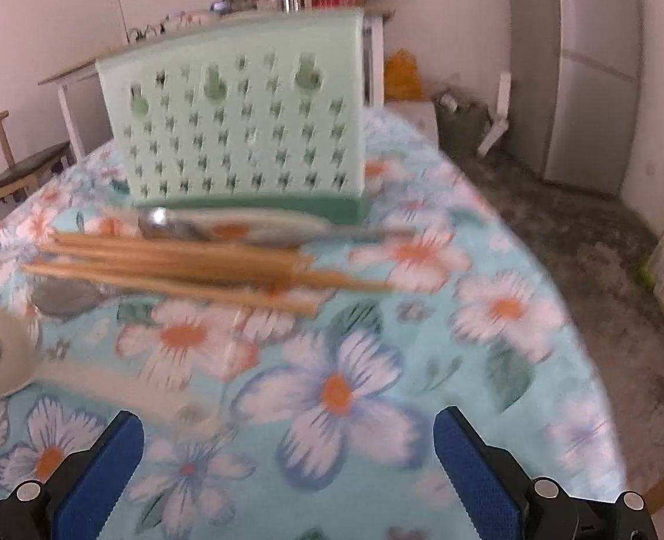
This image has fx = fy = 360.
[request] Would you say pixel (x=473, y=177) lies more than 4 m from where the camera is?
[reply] Nope.
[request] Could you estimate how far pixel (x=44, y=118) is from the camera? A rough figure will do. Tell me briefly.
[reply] Measured from the camera, pixel (x=44, y=118) is 1.3 m away.
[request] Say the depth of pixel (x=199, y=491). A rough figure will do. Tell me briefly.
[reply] Relative to the camera, pixel (x=199, y=491) sits at a depth of 0.1 m.
